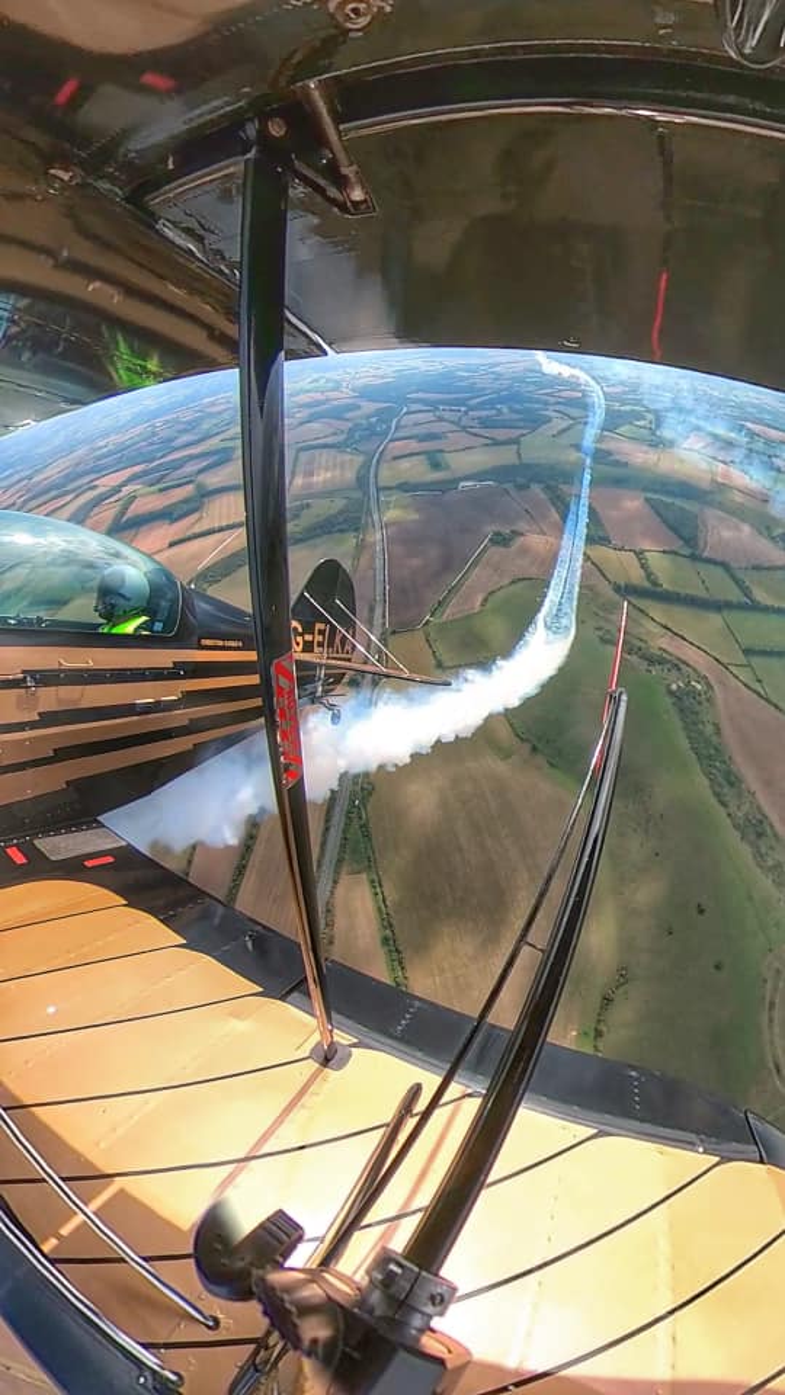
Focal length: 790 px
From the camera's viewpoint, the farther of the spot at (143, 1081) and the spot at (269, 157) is the spot at (143, 1081).
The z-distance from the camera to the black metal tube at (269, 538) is 41.7 in.
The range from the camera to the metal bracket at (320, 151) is 38.5 in.
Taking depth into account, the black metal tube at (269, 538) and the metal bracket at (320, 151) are 18.7 in apart.
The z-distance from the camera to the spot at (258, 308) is 40.9 in.
